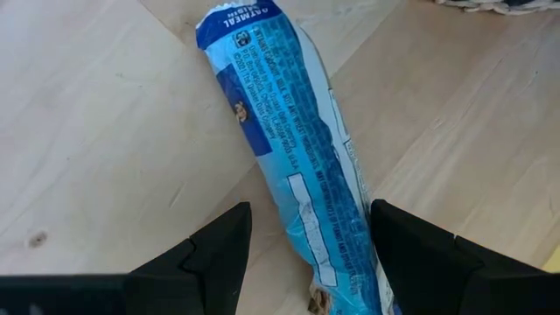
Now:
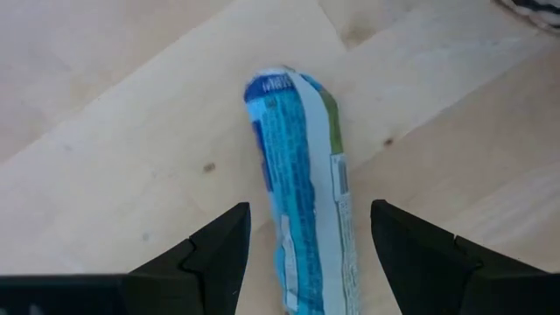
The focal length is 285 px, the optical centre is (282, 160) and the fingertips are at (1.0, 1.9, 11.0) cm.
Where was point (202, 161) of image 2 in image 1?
[24, 233]
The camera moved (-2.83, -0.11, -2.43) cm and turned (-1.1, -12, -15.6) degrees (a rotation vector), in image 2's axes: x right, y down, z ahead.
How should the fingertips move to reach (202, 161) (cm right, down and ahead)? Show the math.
In image 1: (24, 233)
Lens distortion: small
With the camera's turn undone = (24, 233) rotated by (1.1, 12, 15.6) degrees = (109, 163)
Disparity in x = 109 - 202 = -93 px
Pixels from centre = 109 - 282 = -173 px
Depth = (focal length · move right - pixels from centre · move ahead) / disparity = (285 · (-2.83) - (-173) · (-2.43)) / (-93) = (-806.55 - 420.39) / (-93) = -1226.94 / (-93) = 13.2 cm
Right of the camera = (x - centre x) · depth / focal length = (202 - 282) · 13.2 / 285 = -3.7 cm
Down from the camera = (y - centre y) · depth / focal length = (161 - 160) · 13.2 / 285 = 0.0 cm
Offset = (right, down, depth) - fingertips = (-3.7, 0.0, 13.2) - (1.0, 1.9, 11.0) = (-4.7, -1.9, 2.2) cm
Would closing now pinch that exact spot? no
